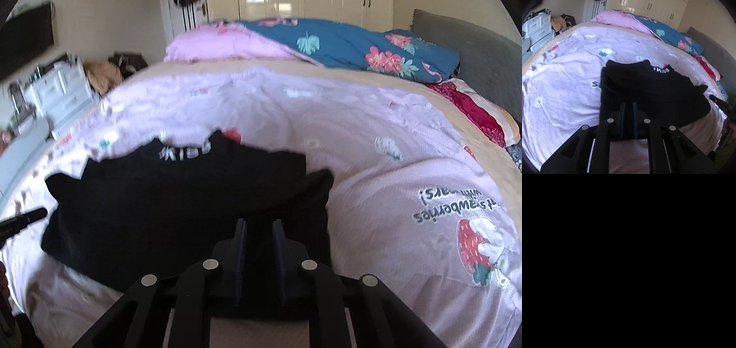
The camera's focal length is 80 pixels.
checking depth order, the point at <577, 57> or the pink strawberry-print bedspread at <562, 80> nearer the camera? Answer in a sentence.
It looks like the pink strawberry-print bedspread at <562, 80> is nearer.
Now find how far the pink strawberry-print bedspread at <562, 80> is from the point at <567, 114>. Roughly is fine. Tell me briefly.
Somewhere around 4 inches.
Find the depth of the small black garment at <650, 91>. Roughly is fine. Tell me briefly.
9 inches or so.
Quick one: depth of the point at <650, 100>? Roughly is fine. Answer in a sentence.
The depth is 8 inches.
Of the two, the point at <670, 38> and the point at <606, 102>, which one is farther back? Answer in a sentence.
The point at <670, 38> is further away.
